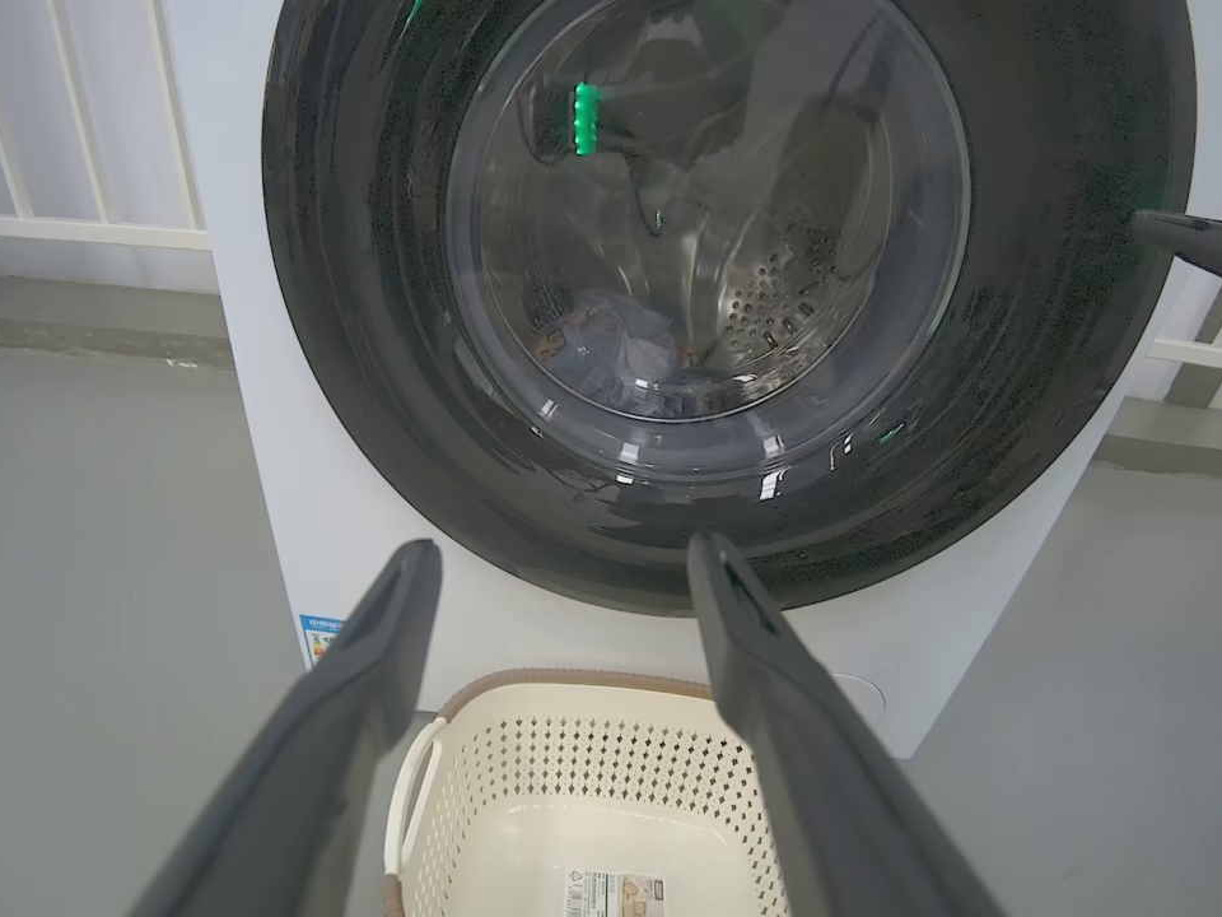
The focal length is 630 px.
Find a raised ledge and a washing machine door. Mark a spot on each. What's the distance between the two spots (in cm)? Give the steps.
Raised ledge: at (13, 313), depth ≈ 114.5 cm
Washing machine door: at (1043, 317), depth ≈ 31.0 cm
Offset across the image ≈ 131.6 cm
Depth offset = 114.5 - 31.0 = 83.5 cm
Total distance = √(offset across the image² + depth offset²) = √(131.6² + 83.5²) = 155.9 cm
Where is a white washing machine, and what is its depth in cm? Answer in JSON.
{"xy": [344, 536], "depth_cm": 46.9}
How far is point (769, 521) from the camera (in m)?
0.40
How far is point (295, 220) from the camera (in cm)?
31.6
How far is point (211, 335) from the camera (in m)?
1.11
